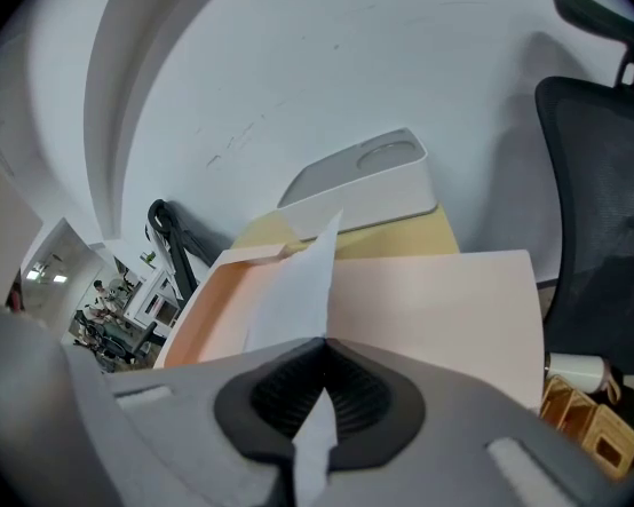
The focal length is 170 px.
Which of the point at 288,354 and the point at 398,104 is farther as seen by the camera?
the point at 398,104

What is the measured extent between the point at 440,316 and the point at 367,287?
89 millimetres

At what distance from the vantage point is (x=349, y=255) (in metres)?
0.268

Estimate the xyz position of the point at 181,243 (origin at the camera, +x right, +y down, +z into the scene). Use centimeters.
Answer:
(-56.9, -4.3, 62.4)

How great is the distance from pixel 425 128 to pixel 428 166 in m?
0.209

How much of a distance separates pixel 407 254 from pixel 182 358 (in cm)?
44.9

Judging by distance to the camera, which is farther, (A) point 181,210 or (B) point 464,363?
(A) point 181,210

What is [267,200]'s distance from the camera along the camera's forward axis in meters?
0.575

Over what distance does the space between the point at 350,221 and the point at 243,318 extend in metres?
0.256

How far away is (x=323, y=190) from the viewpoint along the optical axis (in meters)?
0.260

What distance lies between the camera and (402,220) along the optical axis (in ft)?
0.834

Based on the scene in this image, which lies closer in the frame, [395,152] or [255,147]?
[395,152]

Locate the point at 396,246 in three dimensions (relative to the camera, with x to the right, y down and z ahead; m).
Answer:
(0.113, -0.010, 0.231)

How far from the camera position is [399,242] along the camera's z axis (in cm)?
23.2

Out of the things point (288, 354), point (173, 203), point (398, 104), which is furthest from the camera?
point (173, 203)

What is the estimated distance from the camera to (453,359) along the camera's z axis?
11.2cm

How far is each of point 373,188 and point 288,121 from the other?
1.002ft

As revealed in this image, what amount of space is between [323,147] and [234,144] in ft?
0.883

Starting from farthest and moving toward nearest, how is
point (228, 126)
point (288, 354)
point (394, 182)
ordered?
point (228, 126), point (394, 182), point (288, 354)

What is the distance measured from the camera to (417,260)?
0.191m

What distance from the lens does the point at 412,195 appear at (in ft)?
0.713

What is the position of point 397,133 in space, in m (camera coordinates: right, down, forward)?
(0.163, -0.247, 0.289)

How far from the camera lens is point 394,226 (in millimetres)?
256
